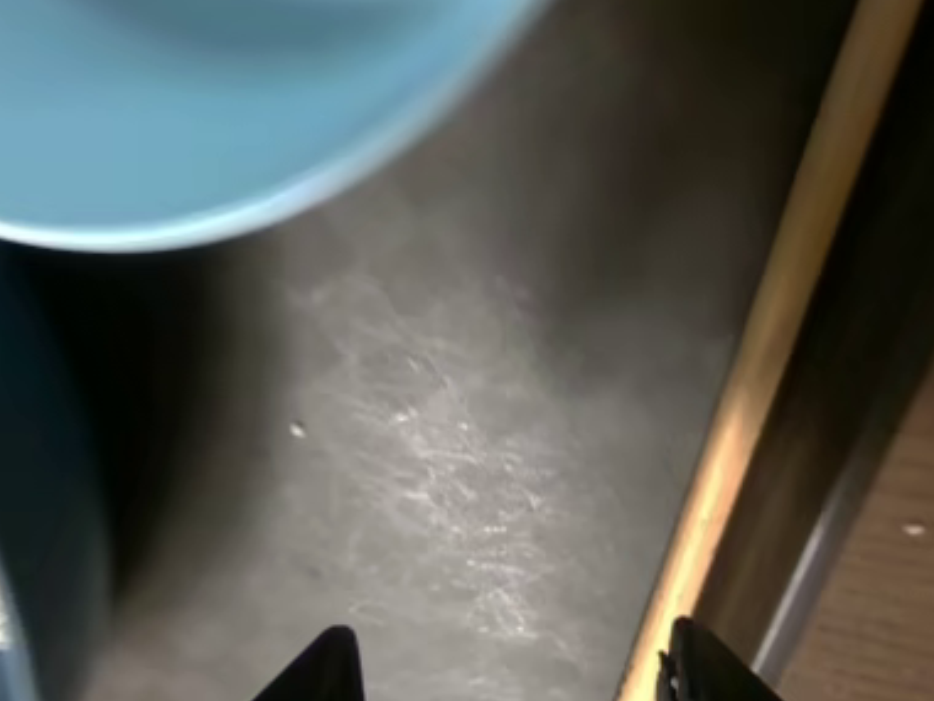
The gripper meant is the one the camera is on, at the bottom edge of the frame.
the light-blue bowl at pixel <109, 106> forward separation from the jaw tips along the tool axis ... 1.2 in
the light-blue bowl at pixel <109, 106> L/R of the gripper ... left
